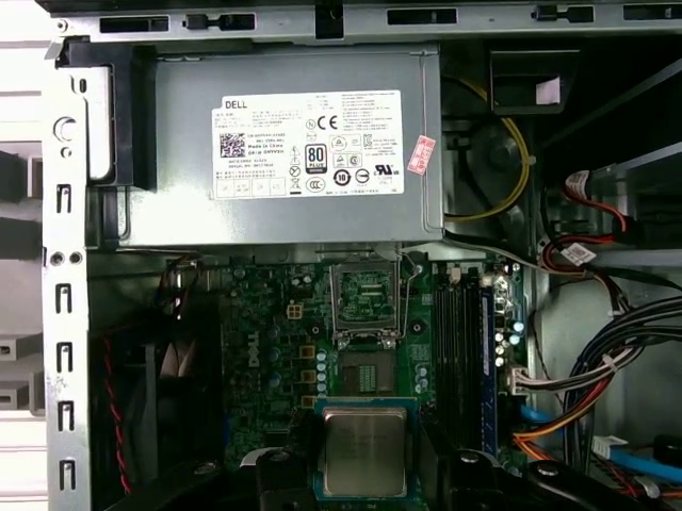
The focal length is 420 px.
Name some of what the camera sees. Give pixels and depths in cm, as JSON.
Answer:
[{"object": "white label", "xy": [287, 144], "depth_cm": 17.2}, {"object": "cpu", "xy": [364, 451], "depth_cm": 14.7}, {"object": "socket", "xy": [369, 375], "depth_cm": 31.1}]

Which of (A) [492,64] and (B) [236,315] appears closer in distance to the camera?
(A) [492,64]

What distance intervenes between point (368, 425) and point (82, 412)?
0.107 m

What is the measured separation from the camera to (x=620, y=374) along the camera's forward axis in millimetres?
329

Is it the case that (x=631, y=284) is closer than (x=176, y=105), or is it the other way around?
(x=176, y=105)

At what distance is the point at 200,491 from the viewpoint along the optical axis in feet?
0.298

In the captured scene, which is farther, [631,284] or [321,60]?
[631,284]

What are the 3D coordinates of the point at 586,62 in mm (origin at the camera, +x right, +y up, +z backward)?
(111, 90, -188)

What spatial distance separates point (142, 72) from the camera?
16.8 centimetres

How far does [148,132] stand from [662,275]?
283 millimetres

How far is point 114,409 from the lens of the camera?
16.5 centimetres

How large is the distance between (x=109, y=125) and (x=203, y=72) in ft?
0.139

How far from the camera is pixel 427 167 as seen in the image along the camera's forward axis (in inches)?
6.76

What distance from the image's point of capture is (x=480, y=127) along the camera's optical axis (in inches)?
12.69

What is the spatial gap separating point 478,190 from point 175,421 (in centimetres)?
25.7

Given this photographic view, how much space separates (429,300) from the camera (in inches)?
12.32

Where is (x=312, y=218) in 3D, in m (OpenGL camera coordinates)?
(-0.012, 0.017, -0.172)

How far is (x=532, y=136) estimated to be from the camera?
1.047 ft
